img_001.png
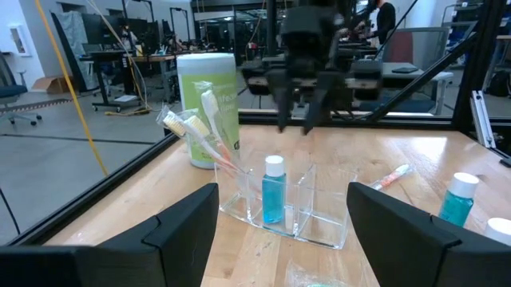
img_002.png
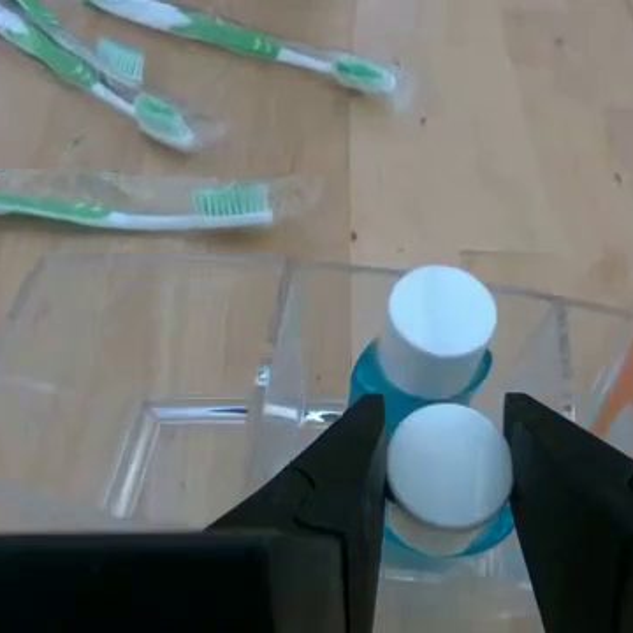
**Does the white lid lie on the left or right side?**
right

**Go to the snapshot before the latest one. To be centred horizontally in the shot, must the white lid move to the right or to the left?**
left

